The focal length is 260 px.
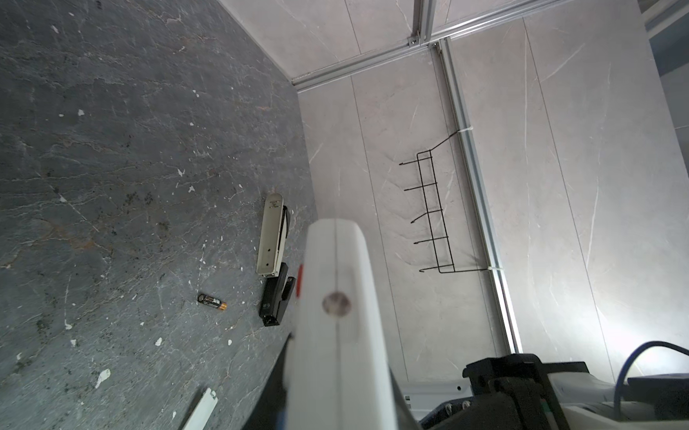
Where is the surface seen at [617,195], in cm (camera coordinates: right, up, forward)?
(69.3, 4.8, 70.4)

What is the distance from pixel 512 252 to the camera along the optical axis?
2.501 feet

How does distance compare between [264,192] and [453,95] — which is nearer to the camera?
[264,192]

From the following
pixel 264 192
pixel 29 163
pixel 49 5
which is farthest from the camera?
pixel 264 192

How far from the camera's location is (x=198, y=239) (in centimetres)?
33.8

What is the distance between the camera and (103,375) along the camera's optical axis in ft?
0.717

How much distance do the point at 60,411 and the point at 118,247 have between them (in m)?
0.117

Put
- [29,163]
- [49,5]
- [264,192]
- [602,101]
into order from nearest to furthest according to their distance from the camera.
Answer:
1. [29,163]
2. [49,5]
3. [264,192]
4. [602,101]

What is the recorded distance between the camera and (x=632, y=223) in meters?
0.699

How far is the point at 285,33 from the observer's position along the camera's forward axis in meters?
0.634

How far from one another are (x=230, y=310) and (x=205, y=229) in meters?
0.115

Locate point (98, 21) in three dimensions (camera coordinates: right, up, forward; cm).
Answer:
(-25.5, 18.7, 24.6)

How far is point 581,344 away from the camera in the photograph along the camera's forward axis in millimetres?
732

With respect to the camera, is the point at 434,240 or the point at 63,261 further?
the point at 434,240

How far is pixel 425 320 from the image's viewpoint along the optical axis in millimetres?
820

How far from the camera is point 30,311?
18.0 centimetres

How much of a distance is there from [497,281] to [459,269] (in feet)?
0.308

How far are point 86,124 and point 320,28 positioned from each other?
59.7cm

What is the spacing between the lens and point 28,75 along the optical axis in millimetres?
189

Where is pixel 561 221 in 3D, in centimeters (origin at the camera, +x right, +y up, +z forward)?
(57.5, -1.4, 73.4)

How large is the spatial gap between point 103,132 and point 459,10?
0.845 metres

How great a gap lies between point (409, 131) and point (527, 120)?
0.317 meters

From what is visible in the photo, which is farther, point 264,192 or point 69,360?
point 264,192
